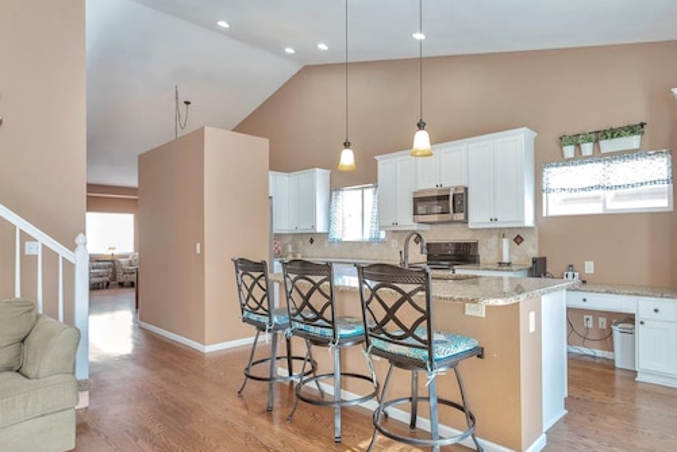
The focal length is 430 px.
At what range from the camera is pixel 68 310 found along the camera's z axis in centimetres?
377

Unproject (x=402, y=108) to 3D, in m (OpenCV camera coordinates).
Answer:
(0.91, -1.65, 6.07)

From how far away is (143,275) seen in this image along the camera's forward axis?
620cm

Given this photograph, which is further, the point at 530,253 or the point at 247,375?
the point at 530,253

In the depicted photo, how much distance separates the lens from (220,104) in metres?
8.14

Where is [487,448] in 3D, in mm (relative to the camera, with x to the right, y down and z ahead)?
(843, 1257, 2340)

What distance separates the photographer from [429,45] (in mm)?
4958

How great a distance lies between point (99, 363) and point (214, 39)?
436 centimetres

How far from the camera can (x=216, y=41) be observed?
6.23 m

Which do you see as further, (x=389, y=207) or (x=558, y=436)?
(x=389, y=207)

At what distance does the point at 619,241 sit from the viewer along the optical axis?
4002 millimetres

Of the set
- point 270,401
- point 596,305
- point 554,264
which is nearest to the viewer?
point 270,401

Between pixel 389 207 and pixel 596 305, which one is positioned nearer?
pixel 596 305

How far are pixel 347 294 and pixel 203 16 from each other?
13.4 ft

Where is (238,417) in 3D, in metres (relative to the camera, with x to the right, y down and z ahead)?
(-0.68, 1.32, 3.01)

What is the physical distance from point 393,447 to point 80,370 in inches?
94.6

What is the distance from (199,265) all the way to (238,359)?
1.17 metres

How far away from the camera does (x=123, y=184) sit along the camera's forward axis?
12.1 meters

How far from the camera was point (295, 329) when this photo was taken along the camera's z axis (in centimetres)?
289

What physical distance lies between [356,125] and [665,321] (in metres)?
4.75

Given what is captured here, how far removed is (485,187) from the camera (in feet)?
15.7

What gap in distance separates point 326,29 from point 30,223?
3.57 metres

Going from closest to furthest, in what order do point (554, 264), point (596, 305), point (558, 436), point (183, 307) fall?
point (558, 436), point (596, 305), point (554, 264), point (183, 307)
